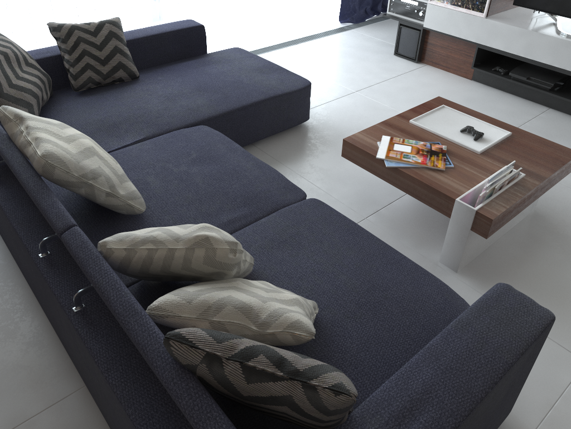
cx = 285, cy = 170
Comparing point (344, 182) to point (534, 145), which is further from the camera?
point (344, 182)

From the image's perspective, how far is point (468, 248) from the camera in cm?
209

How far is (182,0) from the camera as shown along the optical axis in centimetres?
386

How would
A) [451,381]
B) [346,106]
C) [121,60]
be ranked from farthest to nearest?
[346,106], [121,60], [451,381]

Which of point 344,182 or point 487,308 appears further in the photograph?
point 344,182

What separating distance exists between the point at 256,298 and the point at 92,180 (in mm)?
813

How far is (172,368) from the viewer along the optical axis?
1.03 meters

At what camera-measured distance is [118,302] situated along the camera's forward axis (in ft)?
3.88

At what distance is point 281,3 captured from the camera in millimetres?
4487

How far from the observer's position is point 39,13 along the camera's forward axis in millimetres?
3263

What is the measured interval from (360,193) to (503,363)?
147 centimetres

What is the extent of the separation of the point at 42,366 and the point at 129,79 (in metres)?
1.73

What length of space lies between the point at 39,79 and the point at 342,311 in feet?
6.48

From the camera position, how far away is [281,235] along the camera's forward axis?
1.84 metres

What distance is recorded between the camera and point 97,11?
3.48 meters

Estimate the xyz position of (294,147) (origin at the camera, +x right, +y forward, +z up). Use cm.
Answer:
(5, 299, 14)

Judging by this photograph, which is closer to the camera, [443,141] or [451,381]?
[451,381]

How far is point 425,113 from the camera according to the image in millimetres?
2659

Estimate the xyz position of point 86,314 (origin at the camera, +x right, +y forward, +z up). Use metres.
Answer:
(-0.55, 1.35, -0.39)

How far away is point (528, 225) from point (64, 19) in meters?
3.17

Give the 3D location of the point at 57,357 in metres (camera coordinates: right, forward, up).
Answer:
(-0.81, 1.74, -0.66)

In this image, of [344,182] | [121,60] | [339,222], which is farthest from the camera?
[121,60]

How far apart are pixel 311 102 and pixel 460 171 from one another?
60.7 inches
